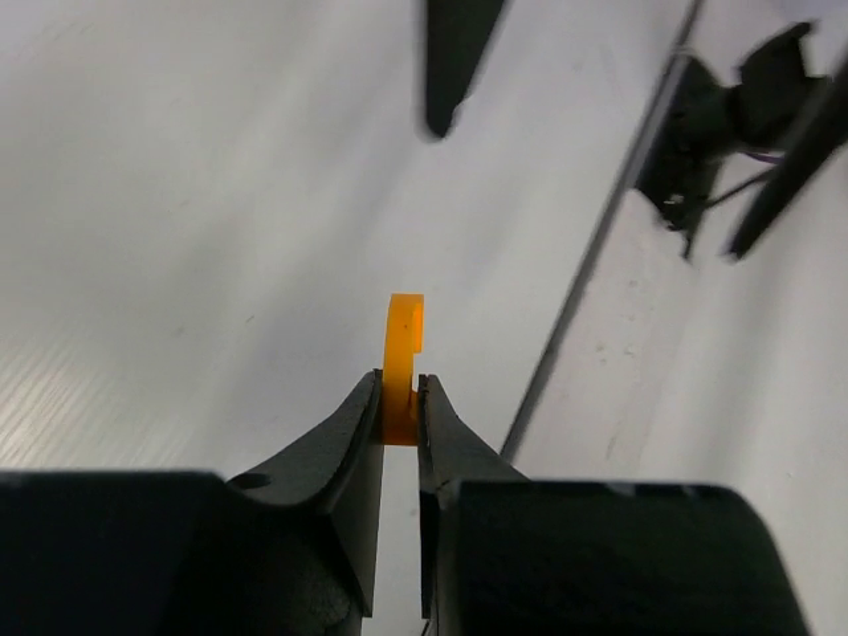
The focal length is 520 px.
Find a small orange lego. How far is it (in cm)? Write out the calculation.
Pixel: (404, 355)
Edge pixels: (397, 443), (406, 293)
Apparent size = √((406 − 397)² + (443 − 293)²) = 150 px
Physical size ≈ 4.2 cm
Depth = focal length × physical size / apparent size = 520 × 4.2 / 150 = 14.6 cm
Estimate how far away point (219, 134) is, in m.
0.32
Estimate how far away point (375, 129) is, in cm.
36.2
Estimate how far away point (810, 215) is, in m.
0.61
